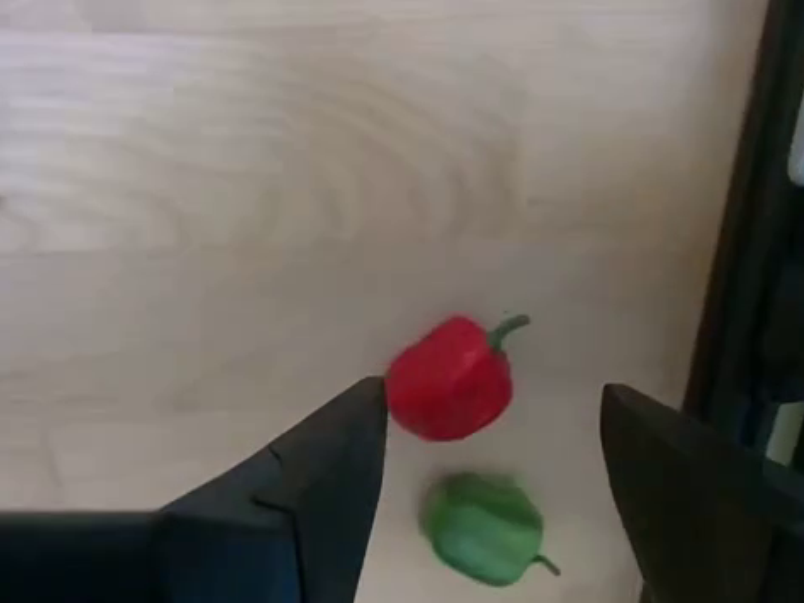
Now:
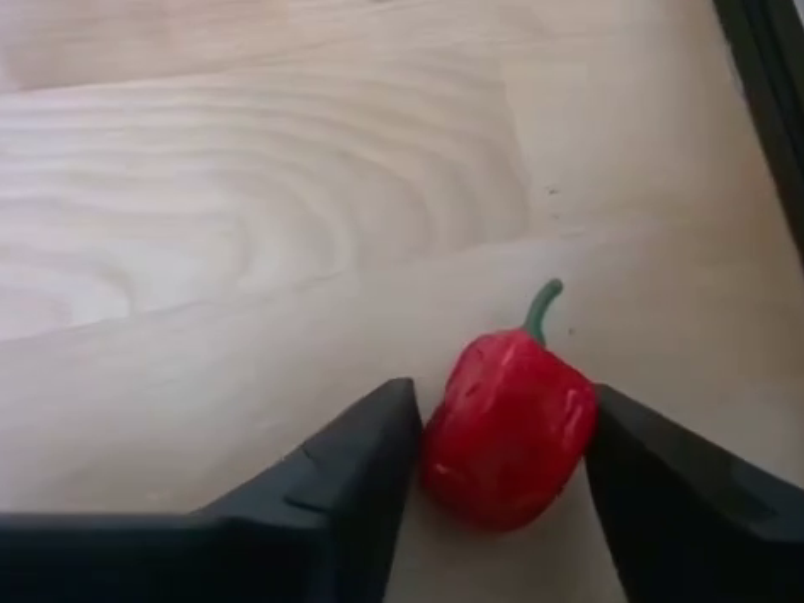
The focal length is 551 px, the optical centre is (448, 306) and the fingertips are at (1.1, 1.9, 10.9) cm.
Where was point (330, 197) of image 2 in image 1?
[350, 175]
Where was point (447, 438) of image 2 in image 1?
[414, 383]
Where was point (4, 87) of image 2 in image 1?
[78, 25]
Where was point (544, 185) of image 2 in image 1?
[528, 197]
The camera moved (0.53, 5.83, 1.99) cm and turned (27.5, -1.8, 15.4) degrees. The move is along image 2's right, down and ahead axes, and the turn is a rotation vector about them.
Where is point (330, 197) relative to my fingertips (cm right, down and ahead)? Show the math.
In image 1: (350, 175)
Lens distortion: small
Without the rotation = (350, 175) rotated by (-27.5, 1.8, -15.4) degrees = (371, 471)
Disparity in y = 471 − 197 = 274 px
Pixels from centre = 471 − 306 = 165 px
Depth = (focal length × move down − pixels from centre × move ahead) / disparity = (551 × 5.83 − 165 × 1.99) / 274 = (3212.33 − 328.35) / 274 = 2883.98 / 274 = 10.5 cm
Right of the camera = (x − centre x) × depth / focal length = (330 − 448) × 10.5 / 551 = -2.2 cm
Down from the camera = (y − centre y) × depth / focal length = (197 − 306) × 10.5 / 551 = -2.1 cm
From the fingertips = (right, down, depth) − fingertips = (-2.2, -2.1, 10.5) − (1.1, 1.9, 10.9) = (-3.3, -4.0, -0.4) cm
Would the fingertips close on that exact spot? no
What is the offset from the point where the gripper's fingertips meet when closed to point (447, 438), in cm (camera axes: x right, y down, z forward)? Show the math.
In image 1: (414, 383)
Lens distortion: small
Without the rotation = (414, 383) rotated by (-27.5, 1.8, -15.4) degrees = (494, 700)
Disparity in y = 700 − 438 = 262 px
Pixels from centre = 700 − 306 = 394 px
Depth = (focal length × move down − pixels from centre × move ahead) / disparity = (551 × 5.83 − 394 × 1.99) / 262 = (3212.33 − 784.06) / 262 = 2428.27 / 262 = 9.3 cm
Right of the camera = (x − centre x) × depth / focal length = (447 − 448) × 9.3 / 551 = 0.0 cm
Down from the camera = (y − centre y) × depth / focal length = (438 − 306) × 9.3 / 551 = 2.2 cm
From the fingertips = (right, down, depth) − fingertips = (0.0, 2.2, 9.3) − (1.1, 1.9, 10.9) = (-1.1, 0.3, -1.6) cm
Would the fingertips close on that exact spot? yes
